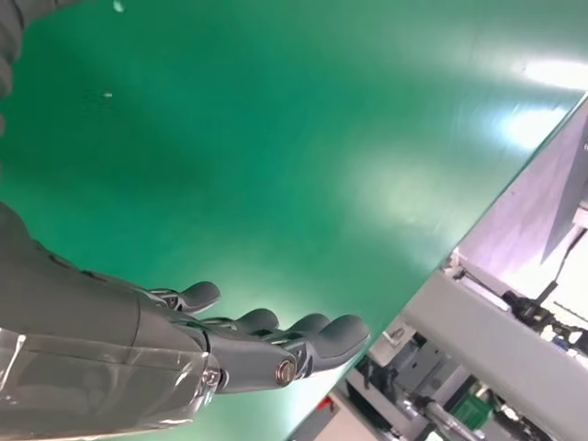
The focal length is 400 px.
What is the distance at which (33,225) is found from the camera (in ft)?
0.671

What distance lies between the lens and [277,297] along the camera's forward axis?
39.4 centimetres

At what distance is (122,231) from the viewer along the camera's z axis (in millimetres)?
242

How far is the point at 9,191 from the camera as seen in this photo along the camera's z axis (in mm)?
188

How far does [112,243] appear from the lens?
24.1cm

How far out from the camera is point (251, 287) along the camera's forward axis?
14.14 inches
